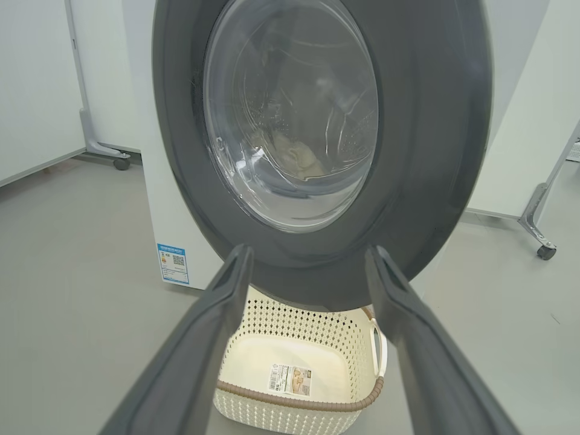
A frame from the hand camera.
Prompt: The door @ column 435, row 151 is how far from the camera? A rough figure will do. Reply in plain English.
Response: From the lens, the door @ column 435, row 151 is about 22cm away.

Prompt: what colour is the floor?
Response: The floor is grey.

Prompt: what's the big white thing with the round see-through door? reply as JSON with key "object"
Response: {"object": "front-loading washing machine"}

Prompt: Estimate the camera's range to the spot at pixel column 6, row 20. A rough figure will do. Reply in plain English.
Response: By my estimate, the spot at pixel column 6, row 20 is 79cm from the camera.

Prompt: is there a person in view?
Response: No, nobody in view.

